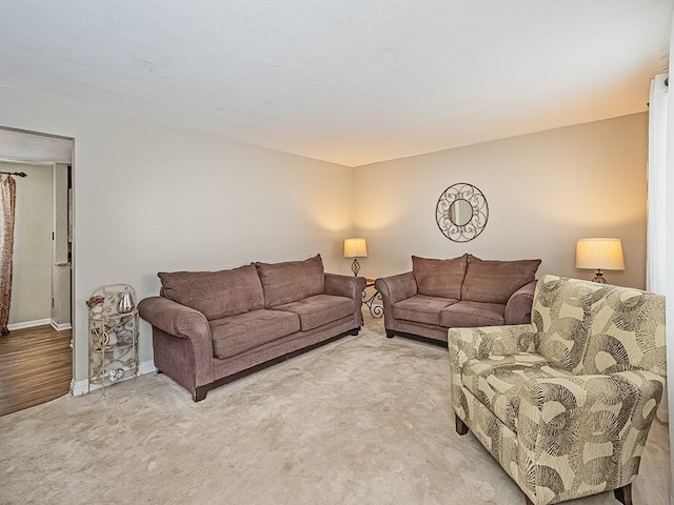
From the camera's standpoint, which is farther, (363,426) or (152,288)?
(152,288)

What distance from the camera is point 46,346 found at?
156 inches

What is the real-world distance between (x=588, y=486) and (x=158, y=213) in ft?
12.0

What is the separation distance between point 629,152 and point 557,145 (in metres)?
0.64

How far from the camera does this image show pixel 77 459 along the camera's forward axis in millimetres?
1970

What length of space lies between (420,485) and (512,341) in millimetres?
1041

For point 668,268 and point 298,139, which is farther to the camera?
point 298,139

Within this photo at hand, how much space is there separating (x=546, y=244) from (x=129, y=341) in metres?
4.47

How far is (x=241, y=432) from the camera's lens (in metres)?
2.21

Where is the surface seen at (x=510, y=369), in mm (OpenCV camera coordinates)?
(958, 649, 1902)

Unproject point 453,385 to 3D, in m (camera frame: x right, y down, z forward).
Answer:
(0.73, 0.84, 2.16)

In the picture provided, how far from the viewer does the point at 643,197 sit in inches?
133

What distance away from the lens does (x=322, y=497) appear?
1.66 metres

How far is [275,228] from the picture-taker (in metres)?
4.48

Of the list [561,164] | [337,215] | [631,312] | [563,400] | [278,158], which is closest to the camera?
[563,400]

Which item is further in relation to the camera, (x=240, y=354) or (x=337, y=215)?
(x=337, y=215)

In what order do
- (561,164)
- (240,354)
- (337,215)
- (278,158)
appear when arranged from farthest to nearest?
(337,215), (278,158), (561,164), (240,354)

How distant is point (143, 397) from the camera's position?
274 centimetres

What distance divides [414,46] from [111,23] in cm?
166

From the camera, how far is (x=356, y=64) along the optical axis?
2.27m

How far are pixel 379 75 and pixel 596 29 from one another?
126 centimetres

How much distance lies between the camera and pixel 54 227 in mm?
4742

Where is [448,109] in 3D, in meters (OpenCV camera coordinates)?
(1.02, -1.31, 3.17)
